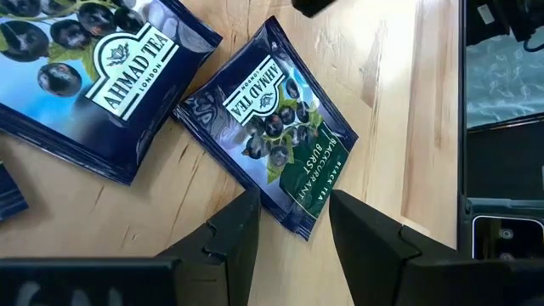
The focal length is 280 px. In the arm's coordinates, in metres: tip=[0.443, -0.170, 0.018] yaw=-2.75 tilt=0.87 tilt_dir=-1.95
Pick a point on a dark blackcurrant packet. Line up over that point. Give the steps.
Dark blackcurrant packet: pixel (261, 116)
Spot straight below the gripper: (283, 204)
Offset right in the image: about -0.015 m
Offset up in the image: about 0.035 m
Image right, in the arm's axes = (cos(yaw), sin(yaw)) = (cos(-2.75), sin(-2.75)) = (-0.924, -0.382)
Image up, in the arm's axes = (-sin(yaw), cos(yaw)) = (0.382, -0.924)
Move = offset right * image right + offset up * image up = -0.015 * (-0.924, -0.382) + 0.035 * (0.382, -0.924) = (0.027, -0.027) m
Goal = tip + move = (0.443, -0.170) + (0.027, -0.027) = (0.470, -0.197) m
Distance to move = sqrt(0.027^2 + (-0.027)^2) = 0.038 m
Lined up to begin with (within 0.02 m)? 0.038 >= 0.02, so no
